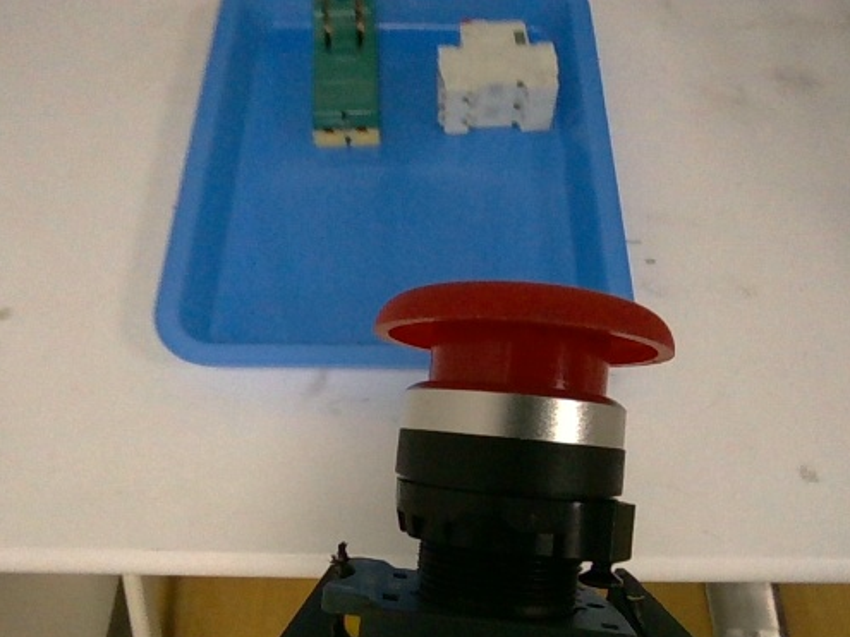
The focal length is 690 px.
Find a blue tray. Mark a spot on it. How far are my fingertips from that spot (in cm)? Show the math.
Where the fingertips would meet: pixel (470, 564), depth ≈ 10.2 cm
Blue tray: pixel (394, 258), depth ≈ 42.1 cm
Forward = object depth - fingertip depth = 42.1 - 10.2 = 31.9 cm
Right of the fingertips ≈ -1.9 cm
Down from the fingertips ≈ -12.1 cm
Straight-line distance = √(forward² + right² + down²) = √(31.9² + (-1.9)² + (-12.1)²) = 34.2 cm
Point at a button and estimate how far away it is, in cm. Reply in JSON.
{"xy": [522, 412], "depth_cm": 7.7}
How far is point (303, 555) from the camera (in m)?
0.345
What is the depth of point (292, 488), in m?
0.360
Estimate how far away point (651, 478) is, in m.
0.362
